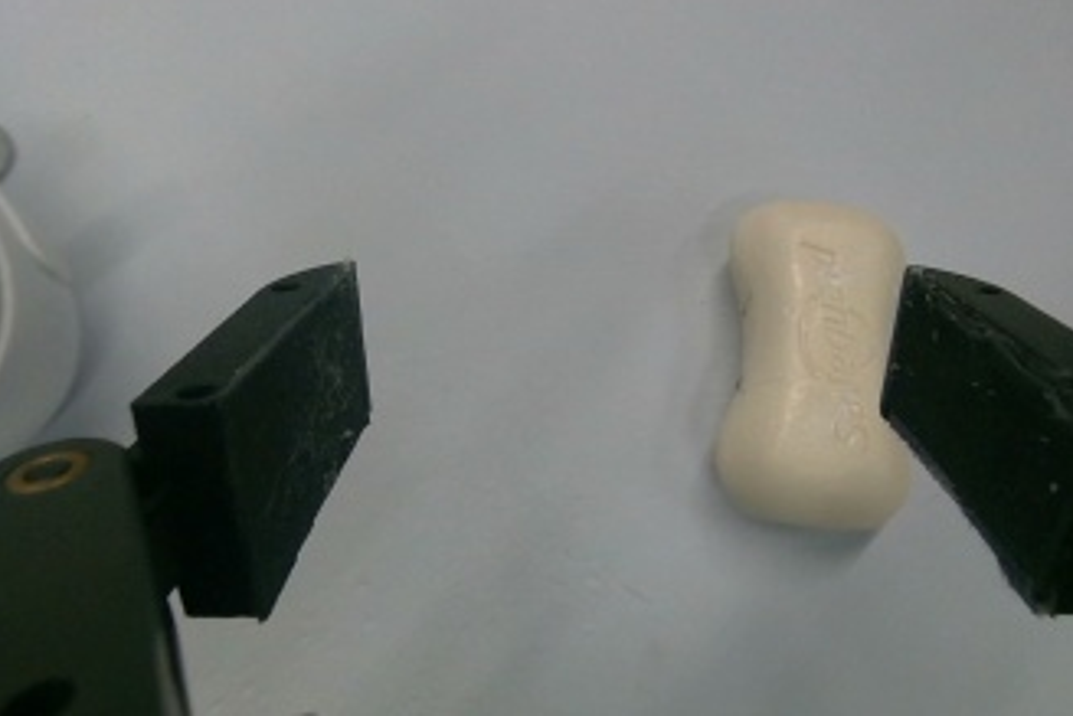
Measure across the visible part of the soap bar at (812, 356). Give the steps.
Physical size ≈ 8.9 cm
Endpoints: (812, 204), (812, 524)
Size in pixels = 524 − 204 = 320 px
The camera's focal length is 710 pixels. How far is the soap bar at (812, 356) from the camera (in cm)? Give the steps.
Distance from the camera = focal length × physical size ÷ size in pixels = 710 × 8.9 ÷ 320 = 19.7 cm
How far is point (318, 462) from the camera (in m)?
0.09
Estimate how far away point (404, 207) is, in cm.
23.1
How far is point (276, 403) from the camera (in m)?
0.08
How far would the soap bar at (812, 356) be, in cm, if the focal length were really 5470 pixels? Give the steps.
Distance from the camera = focal length × physical size ÷ size in pixels = 5470 × 8.9 ÷ 320 = 152.1 cm
